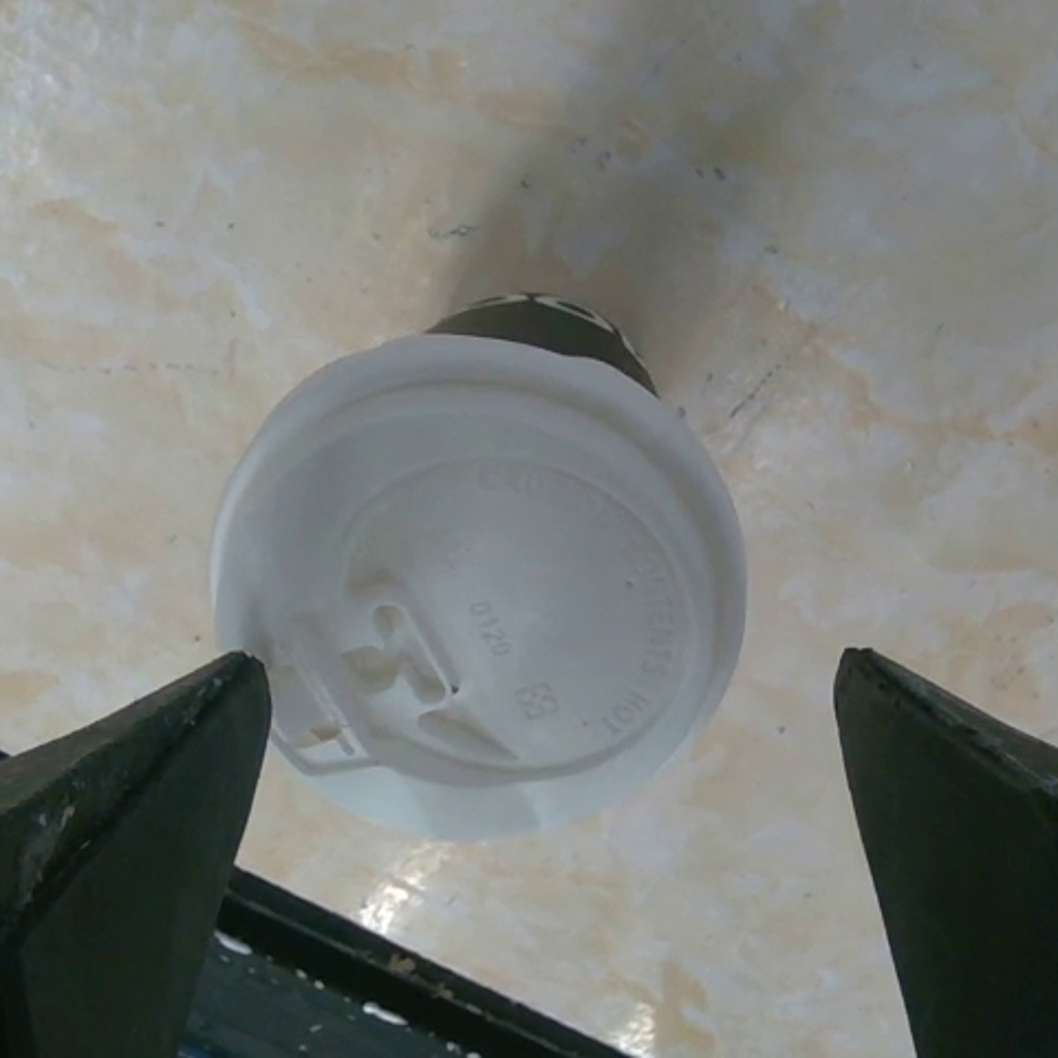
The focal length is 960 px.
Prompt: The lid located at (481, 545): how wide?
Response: 84mm

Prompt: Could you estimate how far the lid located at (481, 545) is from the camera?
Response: 142mm

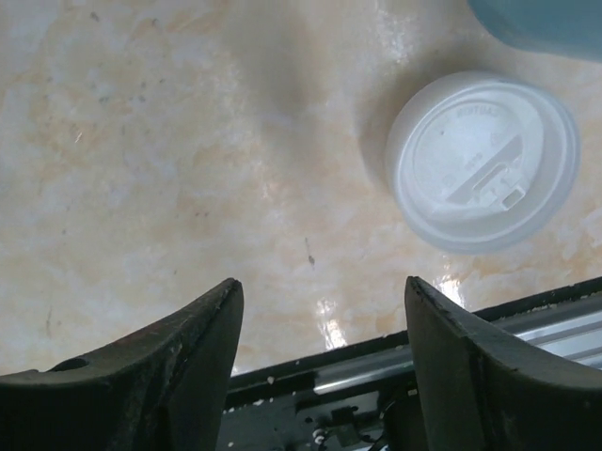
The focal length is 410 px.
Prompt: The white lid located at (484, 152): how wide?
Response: 100mm

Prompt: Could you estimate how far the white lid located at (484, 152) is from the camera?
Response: 208mm

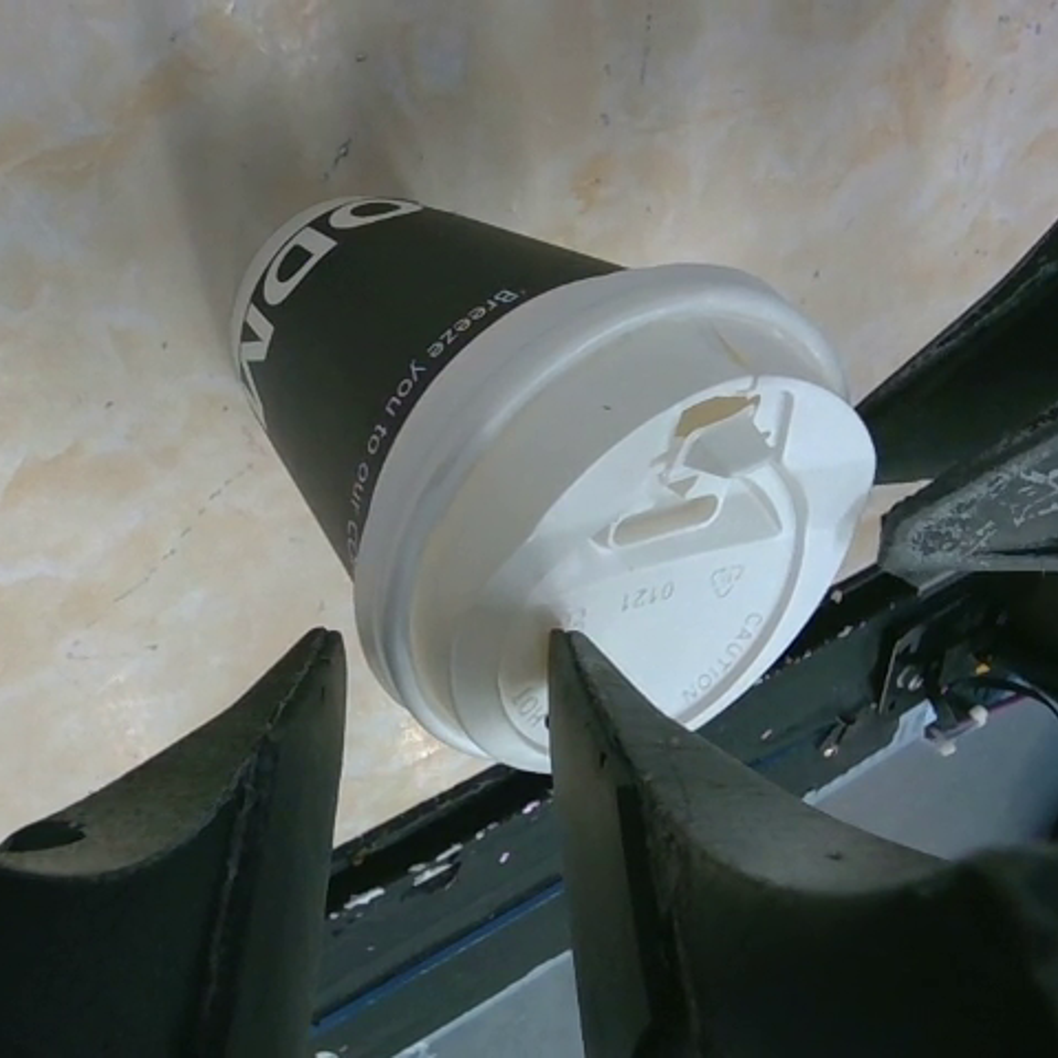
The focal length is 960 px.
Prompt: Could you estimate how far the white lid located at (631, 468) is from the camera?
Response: 125mm

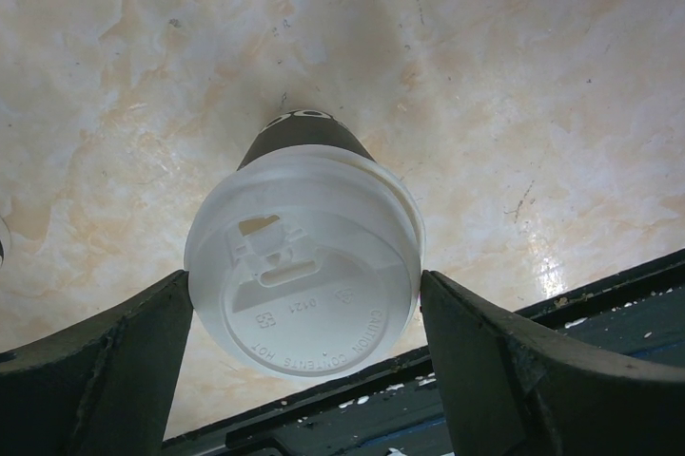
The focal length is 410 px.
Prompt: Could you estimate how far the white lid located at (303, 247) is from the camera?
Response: 130mm

